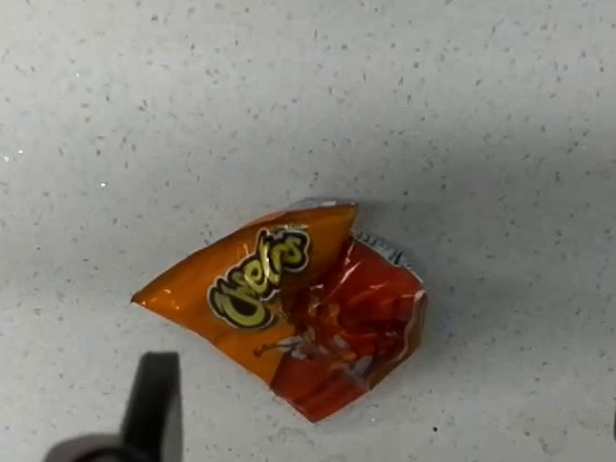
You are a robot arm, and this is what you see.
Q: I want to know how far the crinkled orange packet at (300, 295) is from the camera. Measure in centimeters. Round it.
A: 38 cm
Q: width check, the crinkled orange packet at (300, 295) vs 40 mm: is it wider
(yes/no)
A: yes
